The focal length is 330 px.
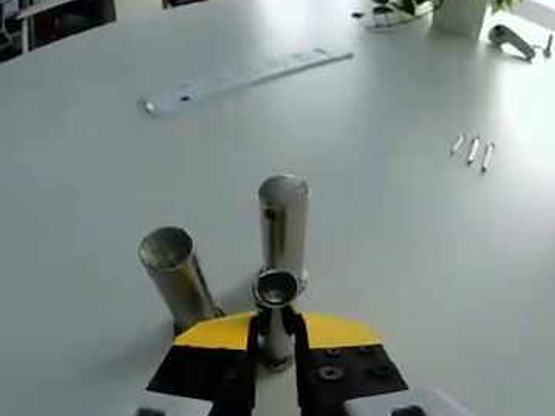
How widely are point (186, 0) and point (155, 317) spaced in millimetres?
3723

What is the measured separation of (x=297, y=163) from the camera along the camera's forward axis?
246mm

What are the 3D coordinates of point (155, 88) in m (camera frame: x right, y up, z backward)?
(-0.143, 0.136, -0.344)

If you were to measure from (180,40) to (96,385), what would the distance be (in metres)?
0.53

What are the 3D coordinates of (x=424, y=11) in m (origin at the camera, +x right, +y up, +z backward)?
(0.411, 0.525, -0.713)

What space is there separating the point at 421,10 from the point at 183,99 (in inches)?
29.90

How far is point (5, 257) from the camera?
16.9 centimetres

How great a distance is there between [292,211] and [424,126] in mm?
229

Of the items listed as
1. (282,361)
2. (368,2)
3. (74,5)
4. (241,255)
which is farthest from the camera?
(74,5)

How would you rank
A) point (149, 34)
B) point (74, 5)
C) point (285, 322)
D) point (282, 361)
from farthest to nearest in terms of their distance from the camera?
point (74, 5) > point (149, 34) > point (282, 361) > point (285, 322)

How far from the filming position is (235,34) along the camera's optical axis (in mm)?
504

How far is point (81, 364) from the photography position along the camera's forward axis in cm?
13.1

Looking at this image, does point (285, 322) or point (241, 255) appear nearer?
point (285, 322)

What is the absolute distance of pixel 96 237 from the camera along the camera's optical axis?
190 millimetres

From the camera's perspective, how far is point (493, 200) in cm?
21.6

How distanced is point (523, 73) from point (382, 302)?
58.6cm

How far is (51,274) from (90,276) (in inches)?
1.18

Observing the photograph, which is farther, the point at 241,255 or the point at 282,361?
the point at 241,255

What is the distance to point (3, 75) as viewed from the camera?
45.5 centimetres

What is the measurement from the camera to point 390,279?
0.17 meters

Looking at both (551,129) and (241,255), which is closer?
(241,255)

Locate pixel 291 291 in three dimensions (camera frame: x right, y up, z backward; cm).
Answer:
(0.5, -2.8, -10.8)

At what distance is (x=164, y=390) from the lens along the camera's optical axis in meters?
0.07
